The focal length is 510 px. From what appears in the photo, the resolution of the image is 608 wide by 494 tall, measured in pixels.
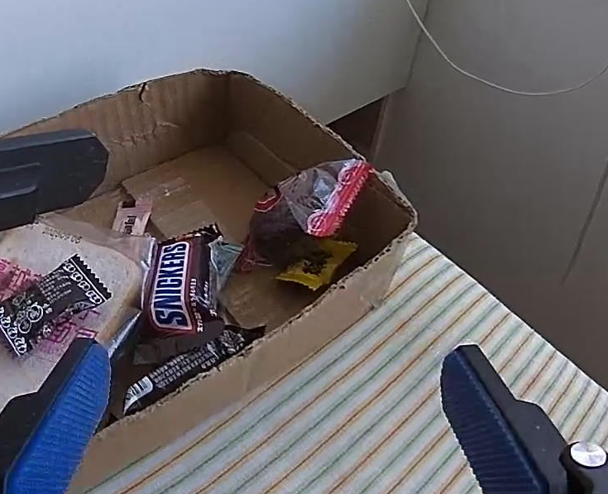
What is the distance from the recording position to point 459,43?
57.0 centimetres

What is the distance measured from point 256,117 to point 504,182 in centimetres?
41.8

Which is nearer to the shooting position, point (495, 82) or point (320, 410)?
point (320, 410)

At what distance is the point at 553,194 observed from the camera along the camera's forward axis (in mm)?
564

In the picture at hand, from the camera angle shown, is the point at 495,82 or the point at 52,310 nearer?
the point at 52,310

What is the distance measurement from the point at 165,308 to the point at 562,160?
1.653 feet

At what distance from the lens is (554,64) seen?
49.0 cm

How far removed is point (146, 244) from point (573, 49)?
483 millimetres

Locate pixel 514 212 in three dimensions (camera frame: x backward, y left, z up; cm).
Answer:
(-62.0, -27.2, 4.2)

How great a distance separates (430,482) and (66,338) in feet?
0.56

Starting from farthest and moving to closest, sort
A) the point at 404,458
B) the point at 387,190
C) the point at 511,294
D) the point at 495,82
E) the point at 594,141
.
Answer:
1. the point at 511,294
2. the point at 495,82
3. the point at 594,141
4. the point at 387,190
5. the point at 404,458

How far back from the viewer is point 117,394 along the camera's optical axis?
0.644 feet

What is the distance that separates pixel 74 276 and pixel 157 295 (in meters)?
0.04

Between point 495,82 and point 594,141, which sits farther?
point 495,82

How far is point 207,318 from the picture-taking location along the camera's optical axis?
0.20 m

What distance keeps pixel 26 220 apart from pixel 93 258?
0.13 metres

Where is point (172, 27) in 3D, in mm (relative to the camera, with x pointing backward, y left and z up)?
(-349, 98, 164)

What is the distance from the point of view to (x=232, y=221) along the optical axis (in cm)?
29.4

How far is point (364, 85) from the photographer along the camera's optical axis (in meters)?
0.60

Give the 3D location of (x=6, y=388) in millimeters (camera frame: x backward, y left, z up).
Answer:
(-172, 116, -58)

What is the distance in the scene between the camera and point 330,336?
248 mm

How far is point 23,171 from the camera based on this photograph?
0.299ft

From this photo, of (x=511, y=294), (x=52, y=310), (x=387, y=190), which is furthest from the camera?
(x=511, y=294)
